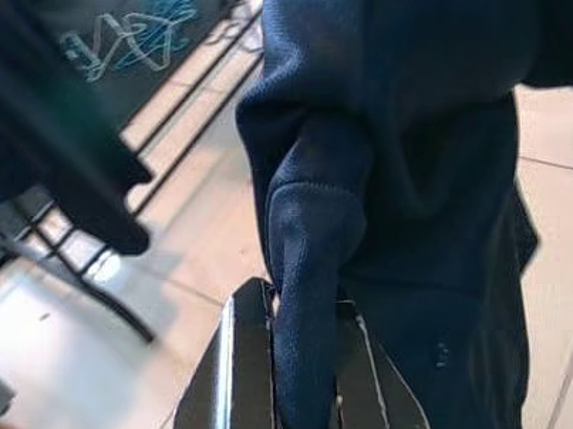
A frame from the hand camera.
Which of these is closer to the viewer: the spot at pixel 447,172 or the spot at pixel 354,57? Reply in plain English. The spot at pixel 354,57 is the nearer one.
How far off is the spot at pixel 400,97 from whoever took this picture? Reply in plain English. Somewhere near 10.8 centimetres.
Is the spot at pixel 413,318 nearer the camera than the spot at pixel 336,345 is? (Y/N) N
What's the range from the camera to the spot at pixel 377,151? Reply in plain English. Estimated at 10.2 centimetres.
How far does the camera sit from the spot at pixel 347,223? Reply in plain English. Estimated at 8.7 centimetres.
